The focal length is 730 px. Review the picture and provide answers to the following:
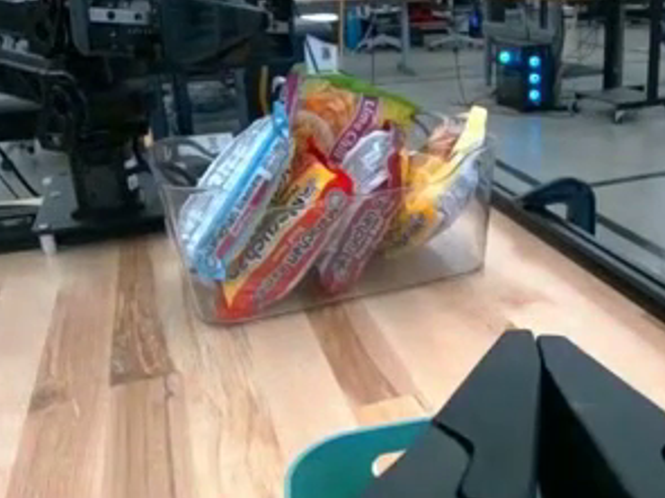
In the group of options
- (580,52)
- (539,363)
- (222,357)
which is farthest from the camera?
(580,52)

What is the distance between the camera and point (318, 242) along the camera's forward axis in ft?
1.792

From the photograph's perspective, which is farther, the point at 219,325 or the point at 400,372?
the point at 219,325

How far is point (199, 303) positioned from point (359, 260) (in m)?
0.120

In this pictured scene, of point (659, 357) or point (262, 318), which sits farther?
point (262, 318)

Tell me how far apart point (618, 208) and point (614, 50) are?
2.025 meters

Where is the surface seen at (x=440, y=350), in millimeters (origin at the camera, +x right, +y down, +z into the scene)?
(72, 67, 482)

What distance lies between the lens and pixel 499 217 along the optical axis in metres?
0.710

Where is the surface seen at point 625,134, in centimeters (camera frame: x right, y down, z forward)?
(181.8, -71.8, 432.3)

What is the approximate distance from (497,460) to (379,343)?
0.438 metres

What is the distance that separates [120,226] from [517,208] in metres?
0.377

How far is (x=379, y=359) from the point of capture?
18.96 inches

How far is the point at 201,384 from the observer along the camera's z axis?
477 millimetres

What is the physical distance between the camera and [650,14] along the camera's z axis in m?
4.479

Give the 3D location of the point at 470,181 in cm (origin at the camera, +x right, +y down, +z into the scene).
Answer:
(10.9, -5.3, 57.0)

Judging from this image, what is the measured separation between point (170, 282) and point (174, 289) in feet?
0.044

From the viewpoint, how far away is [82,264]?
0.689 m

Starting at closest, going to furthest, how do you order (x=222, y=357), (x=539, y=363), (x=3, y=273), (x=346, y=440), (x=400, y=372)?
(x=539, y=363) < (x=346, y=440) < (x=400, y=372) < (x=222, y=357) < (x=3, y=273)

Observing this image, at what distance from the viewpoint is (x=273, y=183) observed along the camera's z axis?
0.537m

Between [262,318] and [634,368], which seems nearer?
[634,368]

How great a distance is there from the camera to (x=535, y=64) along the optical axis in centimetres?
485.4

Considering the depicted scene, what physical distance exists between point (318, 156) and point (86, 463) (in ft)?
0.892

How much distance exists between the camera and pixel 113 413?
45.8 centimetres
